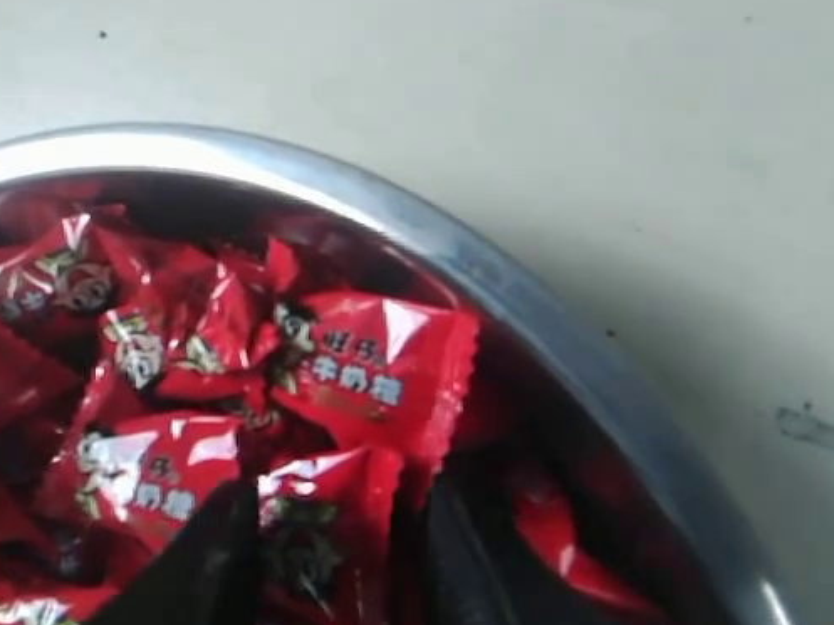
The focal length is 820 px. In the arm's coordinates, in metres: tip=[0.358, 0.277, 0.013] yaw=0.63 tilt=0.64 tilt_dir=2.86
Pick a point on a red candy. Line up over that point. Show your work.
Red candy: at (326, 504)
Where the gripper would land: (344, 537)
Error right in the image ≈ -0.003 m
Error up in the image ≈ 0.005 m
Image right, in the arm's axes = (cos(yaw), sin(yaw)) = (cos(0.63), sin(0.63)) = (0.808, 0.589)
Image up, in the arm's axes = (-sin(yaw), cos(yaw)) = (-0.589, 0.808)
Move = error right × image right + error up × image up = -0.003 × (0.808, 0.589) + 0.005 × (-0.589, 0.808) = (-0.005, 0.002) m
Goal = tip + move = (0.358, 0.277) + (-0.005, 0.002) = (0.353, 0.279) m
Distance to move = √((-0.005)² + 0.002²) = 0.005 m
Already lined up (within 0.02 m)? 0.005 < 0.02, so yes
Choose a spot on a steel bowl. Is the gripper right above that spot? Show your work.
Steel bowl: at (673, 528)
Where the gripper would land: (344, 537)
Error right in the image ≈ 0.044 m
Error up in the image ≈ 0.005 m
Image right, in the arm's axes = (cos(yaw), sin(yaw)) = (cos(0.63), sin(0.63)) = (0.808, 0.589)
Image up, in the arm's axes = (-sin(yaw), cos(yaw)) = (-0.589, 0.808)
Move = error right × image right + error up × image up = 0.044 × (0.808, 0.589) + 0.005 × (-0.589, 0.808) = (0.033, 0.030) m
Goal = tip + move = (0.358, 0.277) + (0.033, 0.030) = (0.391, 0.307) m
Distance to move = √(0.033² + 0.030²) = 0.045 m
Lined up (within 0.02 m)? 0.045 ≥ 0.02, so no
